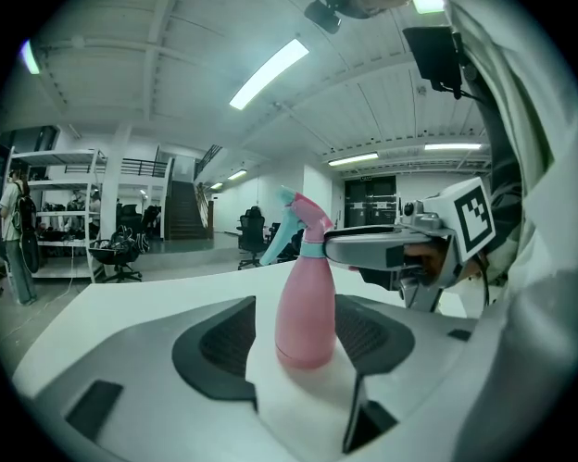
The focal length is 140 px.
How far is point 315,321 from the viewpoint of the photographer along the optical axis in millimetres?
116

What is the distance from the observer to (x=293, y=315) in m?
0.121

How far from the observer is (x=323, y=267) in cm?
12.8

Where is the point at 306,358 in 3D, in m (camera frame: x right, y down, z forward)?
(0.018, 0.139, 0.120)

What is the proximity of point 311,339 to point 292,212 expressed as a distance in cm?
12.7

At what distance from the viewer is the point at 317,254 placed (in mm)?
130

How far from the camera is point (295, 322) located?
0.393 ft

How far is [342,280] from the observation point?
485 millimetres

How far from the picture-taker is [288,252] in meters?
2.244

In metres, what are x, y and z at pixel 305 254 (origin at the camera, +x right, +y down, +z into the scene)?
(0.016, 0.022, 0.133)

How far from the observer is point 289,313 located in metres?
0.123
